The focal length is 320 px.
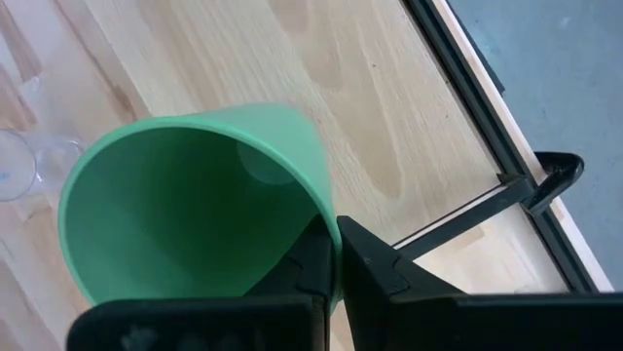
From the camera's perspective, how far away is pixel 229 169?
17.8 cm

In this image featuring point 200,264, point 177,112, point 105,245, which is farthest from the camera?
point 177,112

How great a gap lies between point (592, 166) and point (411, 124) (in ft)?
4.136

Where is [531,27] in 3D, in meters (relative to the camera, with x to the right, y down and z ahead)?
(0.759, -0.506, 1.071)

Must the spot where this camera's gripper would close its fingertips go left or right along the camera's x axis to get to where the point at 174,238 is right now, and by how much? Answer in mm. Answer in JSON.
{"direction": "left", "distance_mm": 69}

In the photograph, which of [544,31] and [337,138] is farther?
[544,31]

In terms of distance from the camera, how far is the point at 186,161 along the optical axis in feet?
0.485

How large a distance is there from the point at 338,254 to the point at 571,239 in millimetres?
340

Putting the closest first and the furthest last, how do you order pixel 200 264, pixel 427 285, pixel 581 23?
pixel 427 285, pixel 200 264, pixel 581 23

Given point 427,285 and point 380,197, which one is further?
point 380,197

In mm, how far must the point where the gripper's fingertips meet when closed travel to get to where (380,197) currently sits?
161

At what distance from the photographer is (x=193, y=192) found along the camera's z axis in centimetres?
15.3

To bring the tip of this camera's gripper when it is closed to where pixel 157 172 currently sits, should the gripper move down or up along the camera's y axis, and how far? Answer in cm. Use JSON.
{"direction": "up", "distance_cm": 2.0}

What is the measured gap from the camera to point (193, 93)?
0.807 feet

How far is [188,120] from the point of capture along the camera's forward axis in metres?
0.082

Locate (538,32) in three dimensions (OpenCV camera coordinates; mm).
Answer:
(786, -489, 1071)

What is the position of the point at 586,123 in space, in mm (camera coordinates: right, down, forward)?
(975, -184, 1100)

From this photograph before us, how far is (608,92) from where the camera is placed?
1.089m

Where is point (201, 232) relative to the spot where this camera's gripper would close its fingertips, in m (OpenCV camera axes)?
(-0.061, 0.008, 0.039)

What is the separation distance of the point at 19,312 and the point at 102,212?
451 mm

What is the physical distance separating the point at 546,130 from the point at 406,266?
4.346 feet

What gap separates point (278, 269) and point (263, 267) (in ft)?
0.260

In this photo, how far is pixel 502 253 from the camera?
1.066ft

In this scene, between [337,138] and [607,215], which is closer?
[337,138]

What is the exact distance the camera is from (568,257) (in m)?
0.318

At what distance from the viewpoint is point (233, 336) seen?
35 millimetres

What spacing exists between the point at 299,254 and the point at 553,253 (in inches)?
14.30
